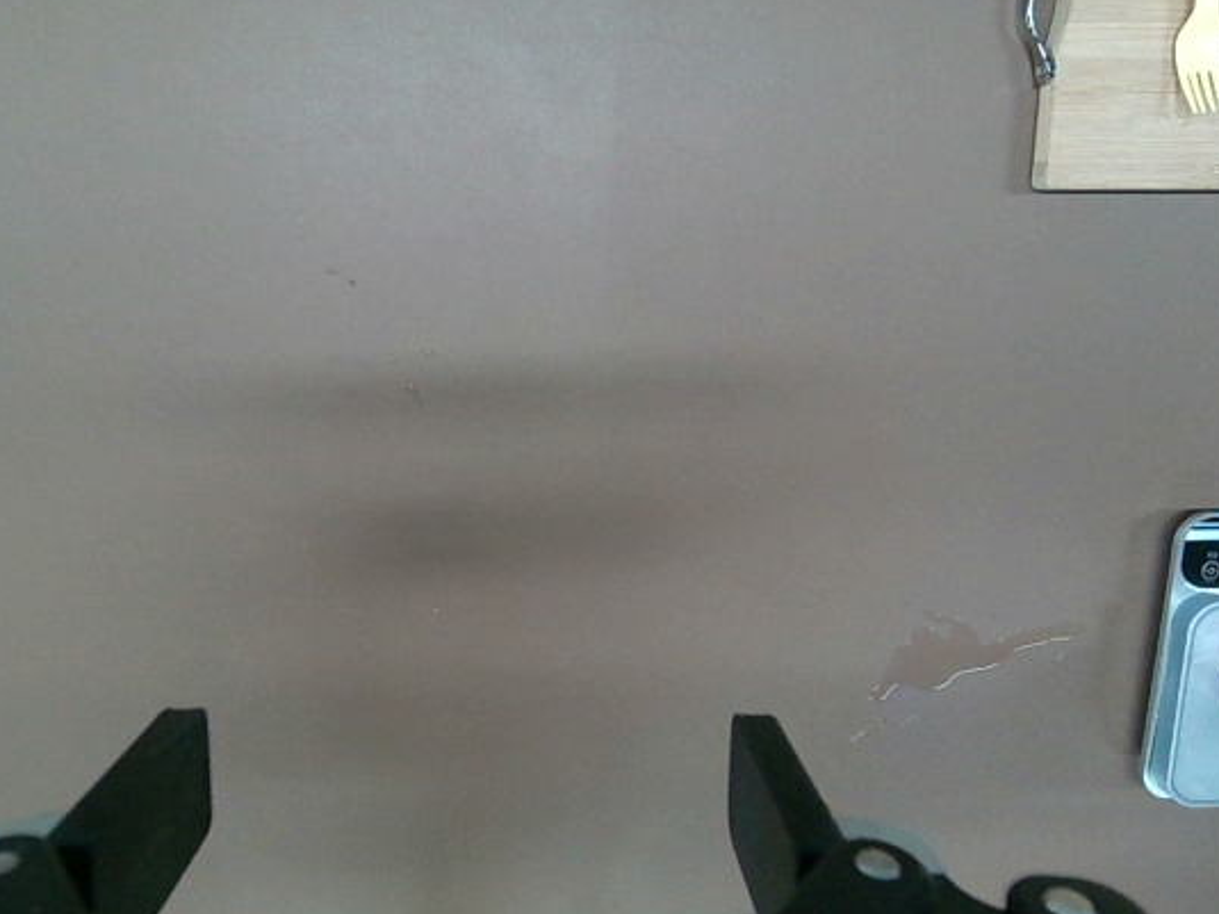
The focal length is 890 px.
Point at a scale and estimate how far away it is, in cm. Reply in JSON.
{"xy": [1201, 650], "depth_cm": 55.5}
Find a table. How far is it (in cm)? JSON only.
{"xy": [479, 185], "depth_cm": 51.7}
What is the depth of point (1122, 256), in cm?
53.4
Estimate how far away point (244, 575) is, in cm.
56.4
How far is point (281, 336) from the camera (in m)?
0.53
